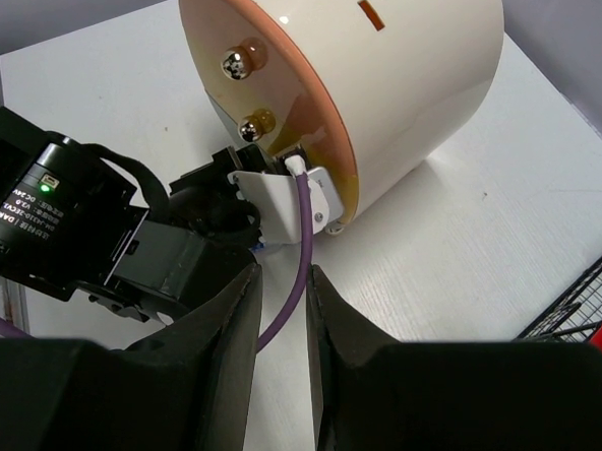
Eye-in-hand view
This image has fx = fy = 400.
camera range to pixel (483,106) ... 512 mm
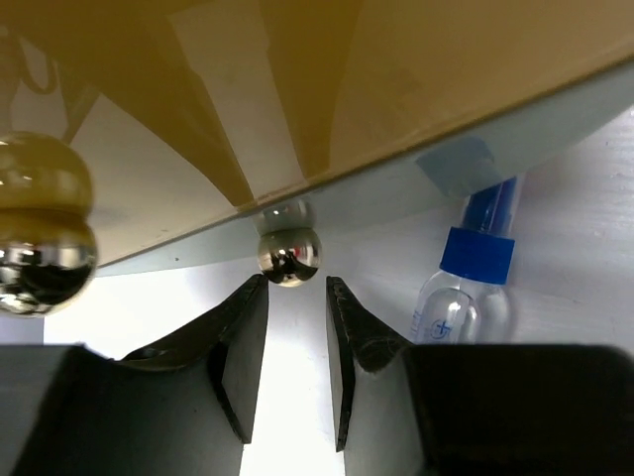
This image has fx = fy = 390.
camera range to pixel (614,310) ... 126 mm
